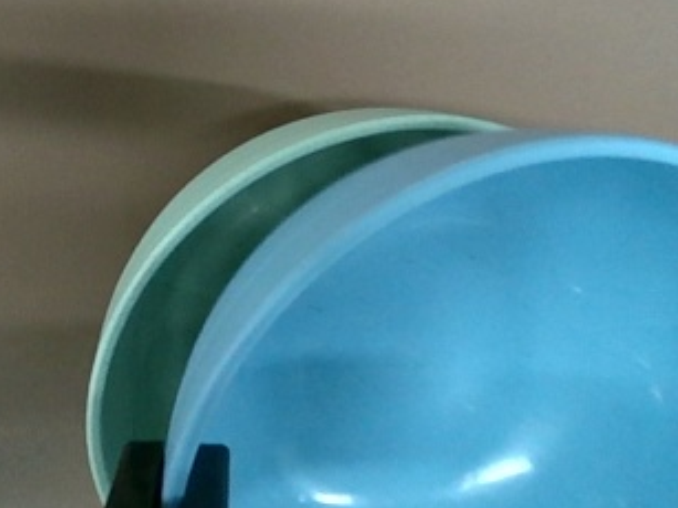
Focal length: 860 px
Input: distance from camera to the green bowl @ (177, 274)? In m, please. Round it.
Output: about 0.20m
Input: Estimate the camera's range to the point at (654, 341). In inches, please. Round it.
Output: about 7in
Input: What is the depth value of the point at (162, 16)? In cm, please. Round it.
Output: about 20cm
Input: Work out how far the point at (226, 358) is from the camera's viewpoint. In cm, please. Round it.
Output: about 14cm
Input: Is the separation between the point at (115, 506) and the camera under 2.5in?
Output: no
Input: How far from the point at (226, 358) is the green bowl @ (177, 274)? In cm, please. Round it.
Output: about 7cm
